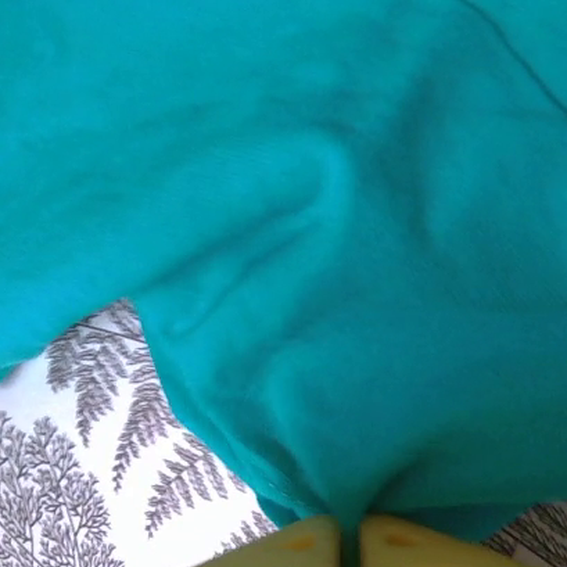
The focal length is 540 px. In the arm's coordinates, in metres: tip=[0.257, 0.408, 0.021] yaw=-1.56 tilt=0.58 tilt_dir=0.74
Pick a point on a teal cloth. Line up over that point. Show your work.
Teal cloth: pixel (444, 253)
Going straight down, the gripper lands at: (357, 530)
Error right in the picture ≈ 0.018 m
Error up in the picture ≈ 0.048 m
Picture right, in the arm's axes = (cos(yaw), sin(yaw)) = (cos(-1.56), sin(-1.56)) = (0.011, -1.000)
Picture up, in the arm's axes = (-sin(yaw), cos(yaw)) = (1.000, 0.011)
Move = error right · picture right + error up · picture up = 0.018 · (0.011, -1.000) + 0.048 · (1.000, 0.011) = (0.048, -0.017) m
New position = tip + move = (0.257, 0.408) + (0.048, -0.017) = (0.305, 0.391) m
Length of the move = √(0.048² + (-0.017)²) = 0.051 m
Lined up before the move (within 0.02 m)? 0.051 ≥ 0.02, so no
